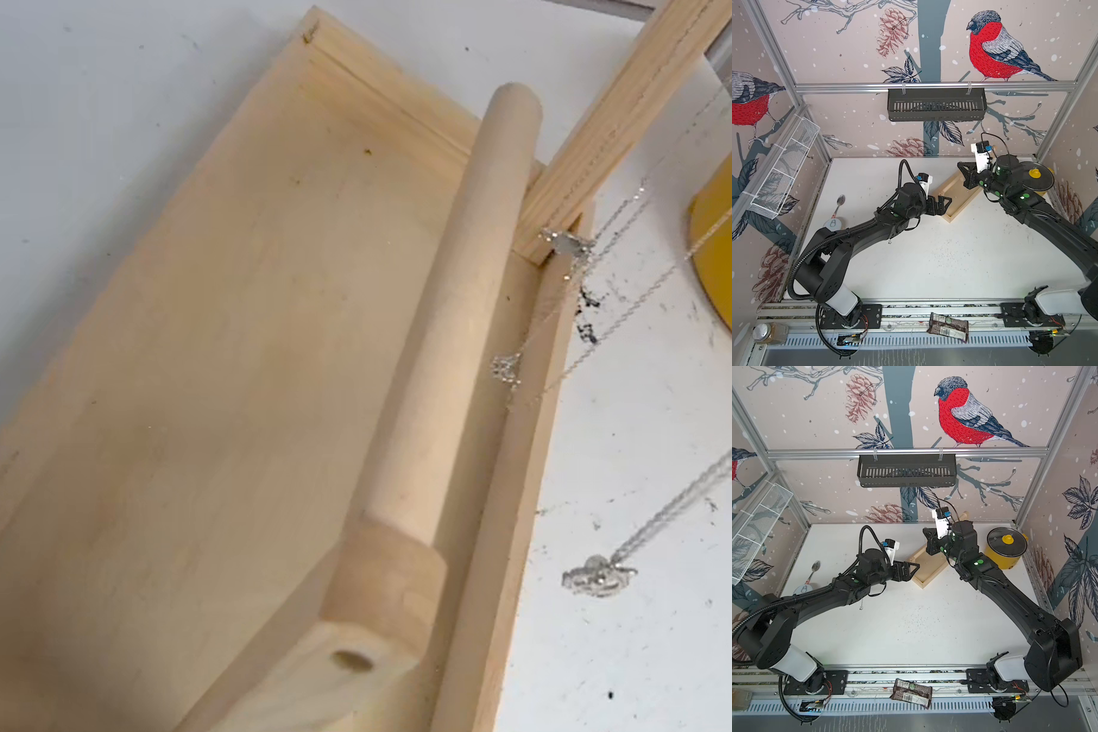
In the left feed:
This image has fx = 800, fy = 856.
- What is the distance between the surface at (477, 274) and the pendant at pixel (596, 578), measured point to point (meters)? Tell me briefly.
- They're about 0.198 m apart.
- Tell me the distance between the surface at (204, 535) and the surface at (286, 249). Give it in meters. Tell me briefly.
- Around 0.119 m.
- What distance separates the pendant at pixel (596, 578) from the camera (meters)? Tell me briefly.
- The camera is 0.320 m from the pendant at pixel (596, 578).
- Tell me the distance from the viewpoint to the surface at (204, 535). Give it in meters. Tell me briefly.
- Its depth is about 0.274 m.
